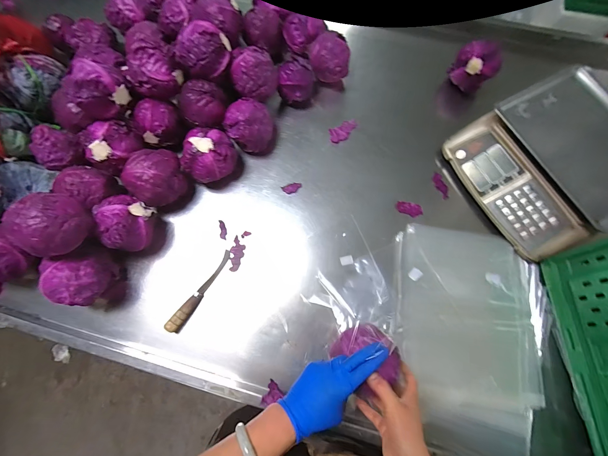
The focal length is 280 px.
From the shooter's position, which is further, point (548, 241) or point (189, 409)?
point (189, 409)

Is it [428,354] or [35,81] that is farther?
[35,81]

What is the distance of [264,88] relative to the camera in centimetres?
65.6

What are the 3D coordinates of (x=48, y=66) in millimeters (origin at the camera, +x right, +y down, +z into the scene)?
(-602, -381, 657)

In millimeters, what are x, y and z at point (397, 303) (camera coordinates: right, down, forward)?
(200, 161, 596)

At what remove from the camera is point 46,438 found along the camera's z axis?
119.0 cm

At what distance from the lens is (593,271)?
516 mm

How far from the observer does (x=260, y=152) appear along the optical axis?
0.717 metres

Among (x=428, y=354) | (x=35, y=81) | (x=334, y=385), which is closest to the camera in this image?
(x=334, y=385)

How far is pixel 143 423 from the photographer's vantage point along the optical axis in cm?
119.8

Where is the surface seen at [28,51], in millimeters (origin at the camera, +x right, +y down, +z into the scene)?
(-629, -402, 634)

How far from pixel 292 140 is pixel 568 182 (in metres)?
0.670

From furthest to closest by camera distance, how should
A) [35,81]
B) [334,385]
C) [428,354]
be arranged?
[35,81] > [428,354] > [334,385]

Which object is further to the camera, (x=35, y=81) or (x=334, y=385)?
(x=35, y=81)

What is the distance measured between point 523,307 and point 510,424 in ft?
0.752

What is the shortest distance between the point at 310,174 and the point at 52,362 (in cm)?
144.5

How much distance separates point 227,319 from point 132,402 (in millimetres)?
1014

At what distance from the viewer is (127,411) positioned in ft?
3.984

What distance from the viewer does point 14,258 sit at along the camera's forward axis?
1.852ft

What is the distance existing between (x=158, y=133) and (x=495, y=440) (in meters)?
0.953

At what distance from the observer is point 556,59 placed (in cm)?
80.1

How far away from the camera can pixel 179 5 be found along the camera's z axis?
2.244 ft

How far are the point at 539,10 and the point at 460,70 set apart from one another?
892mm
